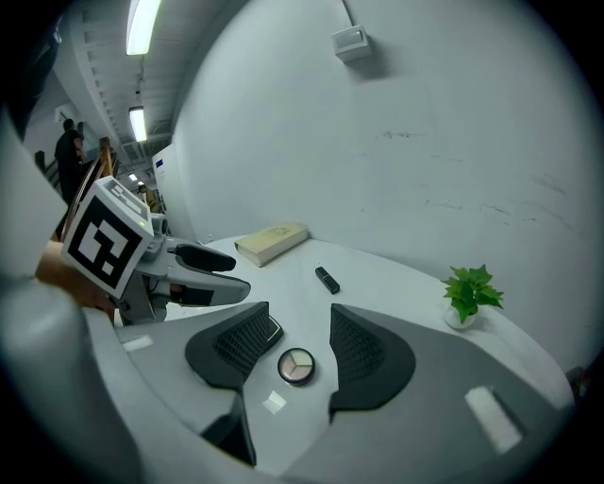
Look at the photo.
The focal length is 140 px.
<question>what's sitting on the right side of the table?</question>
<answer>it's a small green leafy plant in a white pot.</answer>
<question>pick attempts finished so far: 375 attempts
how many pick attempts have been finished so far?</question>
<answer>375 attempts</answer>
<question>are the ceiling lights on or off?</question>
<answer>they're on</answer>
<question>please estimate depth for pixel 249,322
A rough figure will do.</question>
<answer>0.08 meters</answer>
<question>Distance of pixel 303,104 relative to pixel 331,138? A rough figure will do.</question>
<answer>0.16 meters</answer>
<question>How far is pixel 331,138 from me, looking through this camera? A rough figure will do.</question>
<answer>0.35 meters</answer>
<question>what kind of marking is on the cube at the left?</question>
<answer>a black and white square tag pattern</answer>
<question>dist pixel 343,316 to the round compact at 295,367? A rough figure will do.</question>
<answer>0.13 meters</answer>
